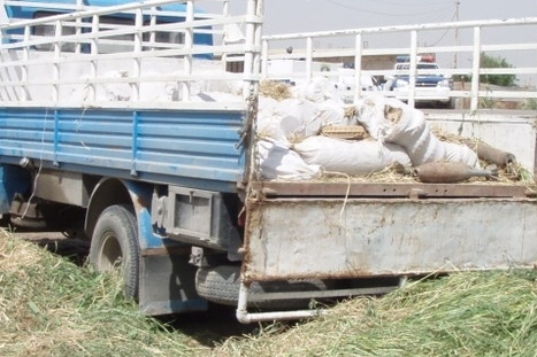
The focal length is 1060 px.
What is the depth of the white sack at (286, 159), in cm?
609.0
